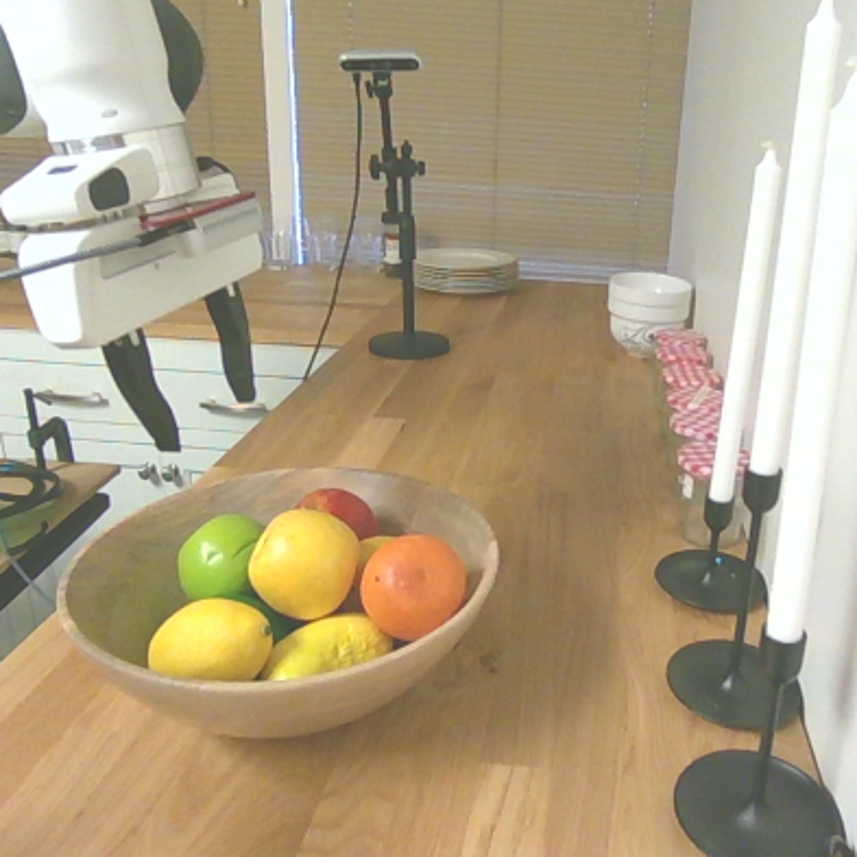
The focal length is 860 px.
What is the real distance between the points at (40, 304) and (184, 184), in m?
0.119
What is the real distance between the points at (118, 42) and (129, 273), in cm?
14.3
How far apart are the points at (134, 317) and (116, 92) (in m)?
0.142
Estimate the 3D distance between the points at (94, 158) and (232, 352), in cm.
18.3
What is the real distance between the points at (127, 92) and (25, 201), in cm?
9.3
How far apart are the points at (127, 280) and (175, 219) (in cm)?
5.5
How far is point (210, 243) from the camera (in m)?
0.636
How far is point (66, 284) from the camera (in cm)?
51.7
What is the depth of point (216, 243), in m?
0.642
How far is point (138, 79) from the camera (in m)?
0.544
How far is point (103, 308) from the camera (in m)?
0.544
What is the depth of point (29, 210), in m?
0.516
